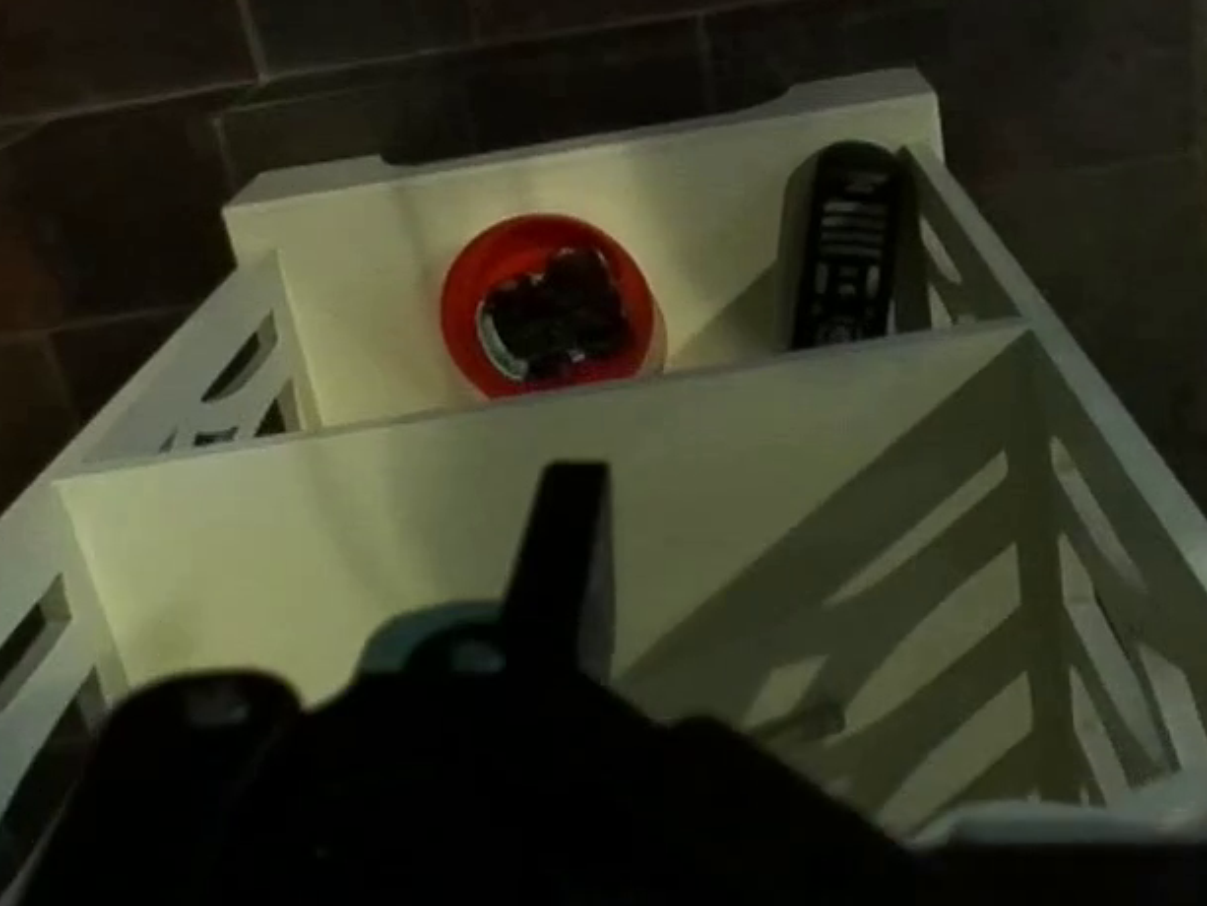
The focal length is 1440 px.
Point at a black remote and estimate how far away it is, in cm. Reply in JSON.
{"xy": [861, 221], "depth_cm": 82.0}
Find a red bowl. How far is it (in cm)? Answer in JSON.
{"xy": [520, 241], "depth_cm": 80.5}
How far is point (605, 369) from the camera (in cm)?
82.0
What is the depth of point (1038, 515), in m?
0.553
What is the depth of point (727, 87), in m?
0.909
